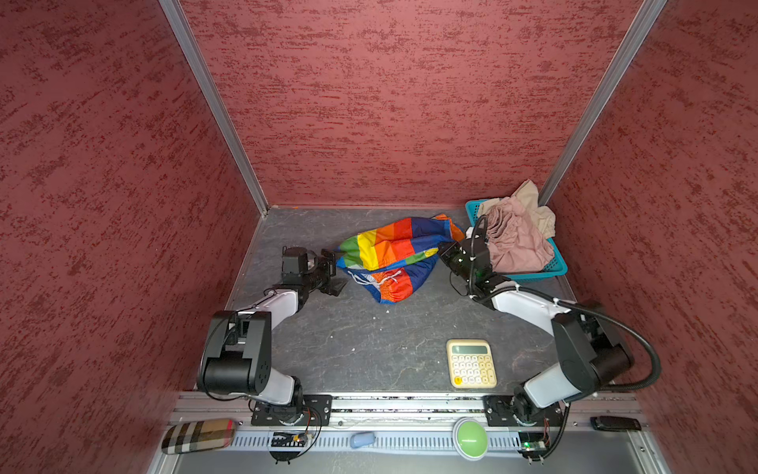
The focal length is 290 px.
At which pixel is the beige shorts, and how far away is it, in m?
(528, 194), 1.132 m
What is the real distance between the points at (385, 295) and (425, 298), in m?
0.138
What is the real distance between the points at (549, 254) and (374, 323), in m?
0.632
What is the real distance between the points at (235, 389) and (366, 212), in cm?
87.5
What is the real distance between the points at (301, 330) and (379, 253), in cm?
34.8
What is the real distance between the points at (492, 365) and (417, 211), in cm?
66.7
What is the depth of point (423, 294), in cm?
98.1
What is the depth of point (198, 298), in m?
0.846
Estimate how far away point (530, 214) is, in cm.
108.5
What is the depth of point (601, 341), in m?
0.479
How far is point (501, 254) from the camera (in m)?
1.011
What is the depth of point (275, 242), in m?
1.127
